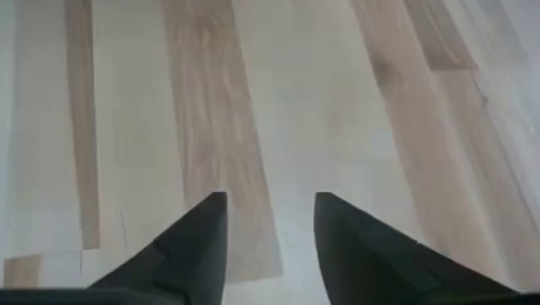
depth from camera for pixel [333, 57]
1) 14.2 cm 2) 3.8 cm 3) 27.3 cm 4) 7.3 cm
3)
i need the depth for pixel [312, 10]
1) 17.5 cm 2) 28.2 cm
2)
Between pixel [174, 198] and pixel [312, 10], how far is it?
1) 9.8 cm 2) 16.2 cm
2)
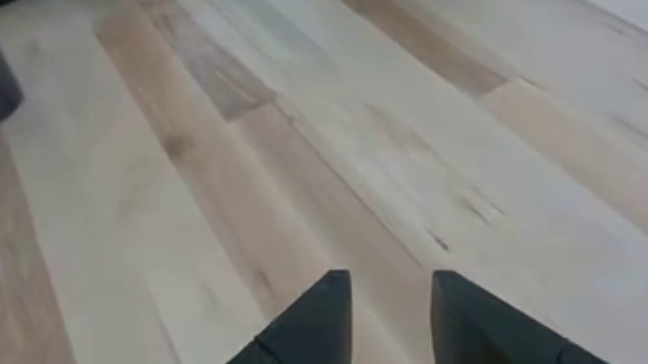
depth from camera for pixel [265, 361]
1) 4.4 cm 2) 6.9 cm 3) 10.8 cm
2)
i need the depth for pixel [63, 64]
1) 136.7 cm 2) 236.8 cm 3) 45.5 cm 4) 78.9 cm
3)
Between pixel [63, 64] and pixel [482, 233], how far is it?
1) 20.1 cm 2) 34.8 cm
2)
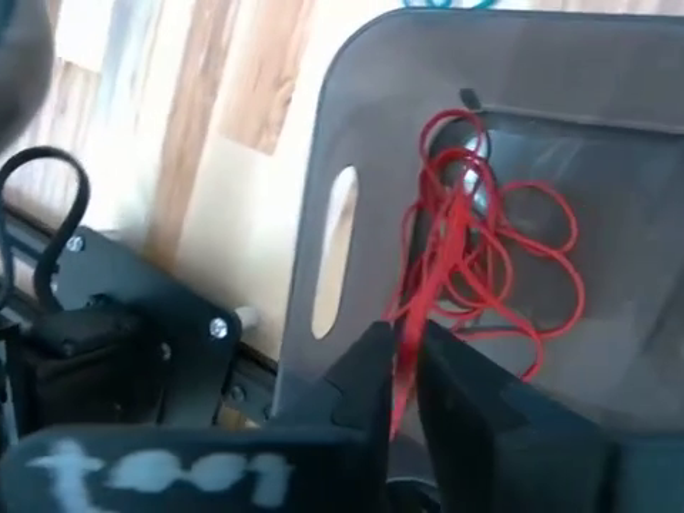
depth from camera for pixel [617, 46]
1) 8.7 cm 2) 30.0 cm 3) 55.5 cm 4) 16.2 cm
4)
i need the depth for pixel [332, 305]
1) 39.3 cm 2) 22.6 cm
2)
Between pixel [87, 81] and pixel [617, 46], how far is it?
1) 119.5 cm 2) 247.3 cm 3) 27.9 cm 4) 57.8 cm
3)
